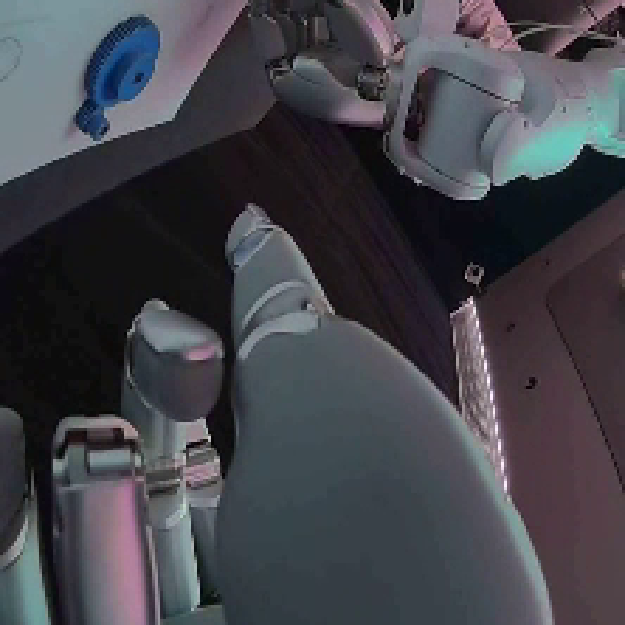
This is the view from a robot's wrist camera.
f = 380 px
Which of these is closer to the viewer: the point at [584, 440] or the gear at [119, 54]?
The gear at [119, 54].

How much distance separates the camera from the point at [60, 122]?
22.0 cm.

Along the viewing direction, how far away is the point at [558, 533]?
154.9 cm.

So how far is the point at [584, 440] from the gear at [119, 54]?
232.2 cm.

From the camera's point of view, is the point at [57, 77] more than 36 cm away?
No.

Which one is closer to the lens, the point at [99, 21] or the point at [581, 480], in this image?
The point at [99, 21].

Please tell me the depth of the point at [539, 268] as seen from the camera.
272.2 cm.

